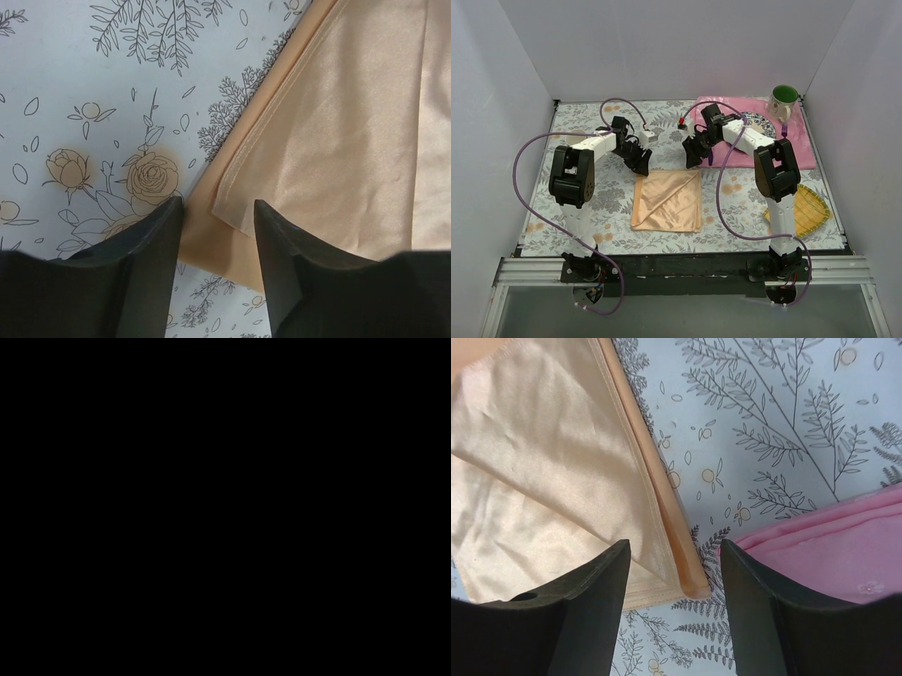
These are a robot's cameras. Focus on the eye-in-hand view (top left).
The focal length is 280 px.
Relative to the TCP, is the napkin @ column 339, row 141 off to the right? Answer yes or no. yes
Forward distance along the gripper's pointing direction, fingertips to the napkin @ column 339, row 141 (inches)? That'd be 1.8 inches.
